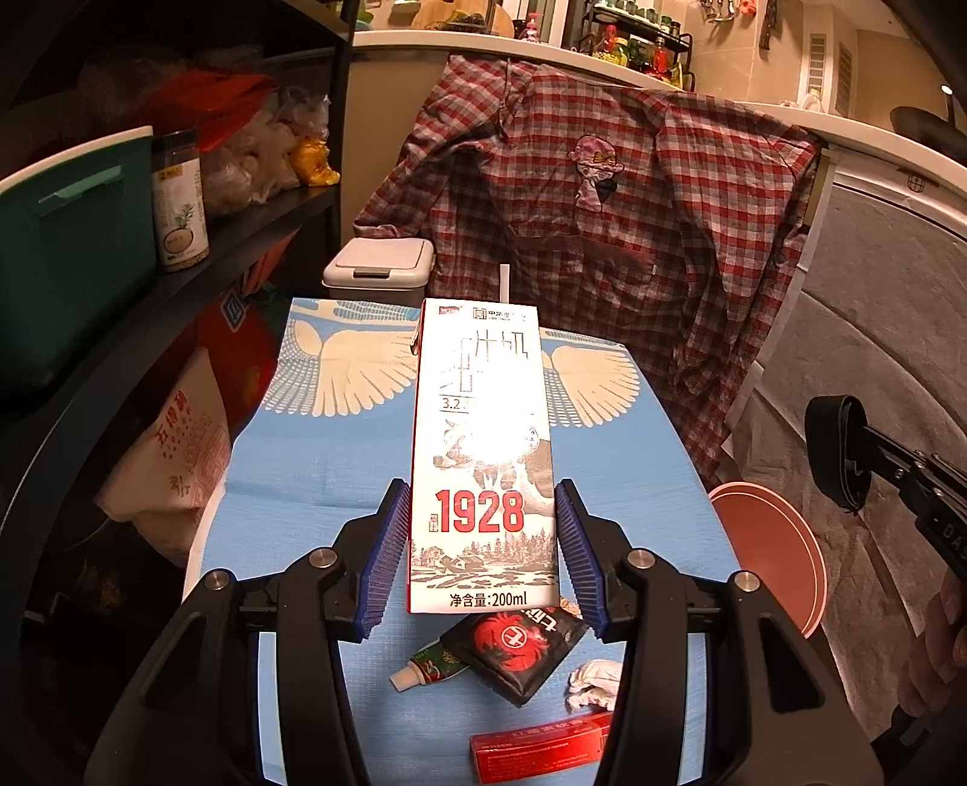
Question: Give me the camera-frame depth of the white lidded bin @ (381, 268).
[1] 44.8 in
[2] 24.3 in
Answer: [2]

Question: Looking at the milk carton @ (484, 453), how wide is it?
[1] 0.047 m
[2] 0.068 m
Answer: [1]

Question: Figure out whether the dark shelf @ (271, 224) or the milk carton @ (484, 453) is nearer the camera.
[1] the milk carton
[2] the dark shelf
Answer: [1]

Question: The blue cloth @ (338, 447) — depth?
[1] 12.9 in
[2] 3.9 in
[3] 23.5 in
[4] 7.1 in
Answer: [1]

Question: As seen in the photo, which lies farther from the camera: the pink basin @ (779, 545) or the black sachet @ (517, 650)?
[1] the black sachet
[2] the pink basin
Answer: [2]

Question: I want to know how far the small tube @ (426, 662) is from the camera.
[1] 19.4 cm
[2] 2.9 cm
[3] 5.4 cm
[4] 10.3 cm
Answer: [1]

